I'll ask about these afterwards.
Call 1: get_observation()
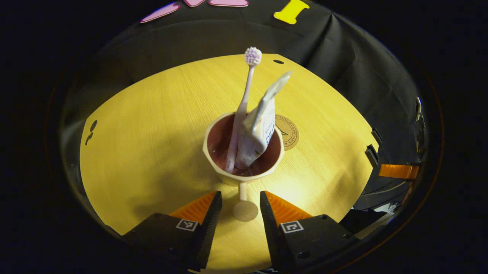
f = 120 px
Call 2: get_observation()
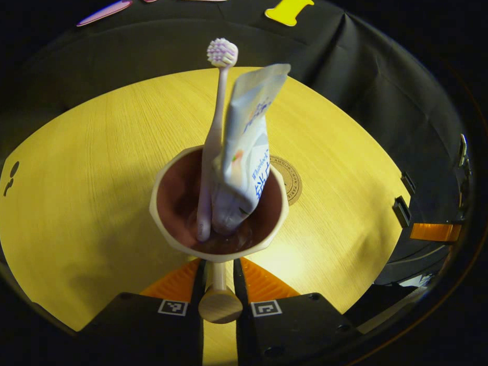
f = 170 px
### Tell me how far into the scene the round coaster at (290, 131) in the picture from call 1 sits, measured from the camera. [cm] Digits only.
25.9

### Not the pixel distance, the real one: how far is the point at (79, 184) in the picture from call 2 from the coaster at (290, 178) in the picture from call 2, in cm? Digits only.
33.9

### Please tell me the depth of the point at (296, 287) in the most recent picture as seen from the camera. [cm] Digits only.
17.1

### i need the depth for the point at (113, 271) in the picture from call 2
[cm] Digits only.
12.7

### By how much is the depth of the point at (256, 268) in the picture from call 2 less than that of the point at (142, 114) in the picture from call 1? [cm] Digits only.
11.8

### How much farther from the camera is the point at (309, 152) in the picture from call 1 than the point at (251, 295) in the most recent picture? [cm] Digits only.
16.0

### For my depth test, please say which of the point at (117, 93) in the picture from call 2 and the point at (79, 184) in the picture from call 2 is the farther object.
point at (117, 93) in the picture from call 2

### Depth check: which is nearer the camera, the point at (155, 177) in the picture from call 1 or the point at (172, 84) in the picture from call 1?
point at (155, 177) in the picture from call 1

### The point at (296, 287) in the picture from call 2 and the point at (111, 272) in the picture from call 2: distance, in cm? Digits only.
23.6

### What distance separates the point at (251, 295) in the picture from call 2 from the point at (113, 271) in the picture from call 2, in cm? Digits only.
17.4

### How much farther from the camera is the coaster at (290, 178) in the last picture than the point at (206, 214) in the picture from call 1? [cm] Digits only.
17.1

